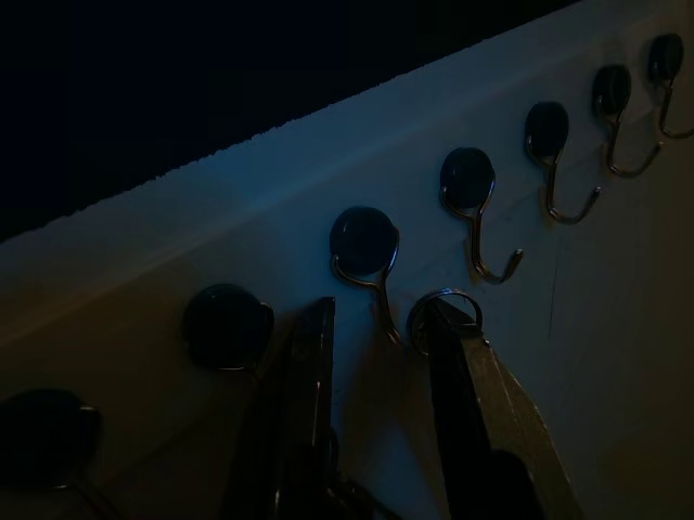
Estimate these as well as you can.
[request] What distance separates the hook at <370, 251> from the camera (cm)? Tell me briefly.
[reply] Maybe 11.3 centimeters.
[request] How far is it from the hook at <370, 251> over to the spot at <162, 176> (cm)? Tell me briefly.
[reply] Around 5.3 centimeters.
[request] Tell me the distance from the camera to the spot at <162, 176>. Answer in cm. Tell me briefly.
[reply] Roughly 9.3 centimeters.
[request] Would you say the spot at <348, 171> or the spot at <115, 309> is farther from the camera? Answer in a sentence.
[reply] The spot at <348, 171> is the farther one.
[request] Range to the spot at <225, 173> (cm)? Tell me briefly.
[reply] Maybe 9.9 centimeters.
[request] Give the 3D distance separating the spot at <348, 171> and the spot at <257, 244>. Answer in cm. Answer in a sentence.
[reply] My estimate is 3.1 centimeters.
[request] Range to the spot at <228, 255> (cm)? Tell me briefly.
[reply] About 10.0 centimeters from the camera.
[request] How much distance lies between the spot at <225, 173> and the spot at <115, 309>, point to point (cm)? Tell me briefly.
[reply] 3.7 centimeters or so.
